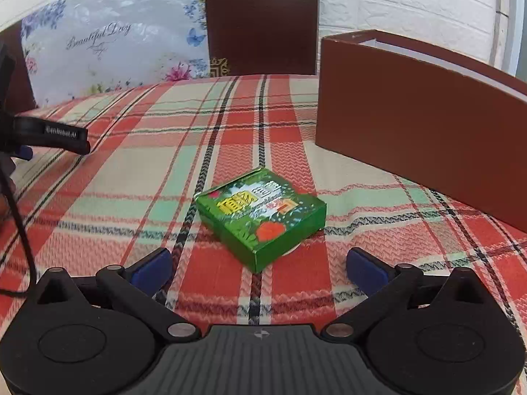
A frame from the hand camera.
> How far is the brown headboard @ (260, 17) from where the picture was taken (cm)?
41 cm
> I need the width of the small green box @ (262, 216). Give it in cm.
6 cm
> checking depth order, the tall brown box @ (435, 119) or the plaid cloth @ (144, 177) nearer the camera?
The tall brown box
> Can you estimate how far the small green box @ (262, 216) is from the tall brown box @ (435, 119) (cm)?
14 cm
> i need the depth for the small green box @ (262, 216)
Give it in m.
0.15 m
